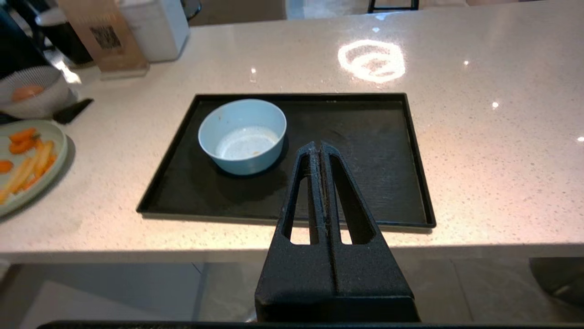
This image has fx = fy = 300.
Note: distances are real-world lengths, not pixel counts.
- Any idea how far the spot at pixel (539, 297) is from the spot at pixel (262, 250)? Reply in plain English.
- Roughly 121.1 centimeters in a straight line.
- Any idea how far the spot at pixel (63, 90) is from the spot at pixel (213, 241)? Reply in plain English.
- Roughly 42.6 centimeters in a straight line.
- Any idea how far the spot at pixel (397, 231) is from the spot at pixel (298, 222)? Reply in plain English.
- Roughly 12.1 centimeters in a straight line.
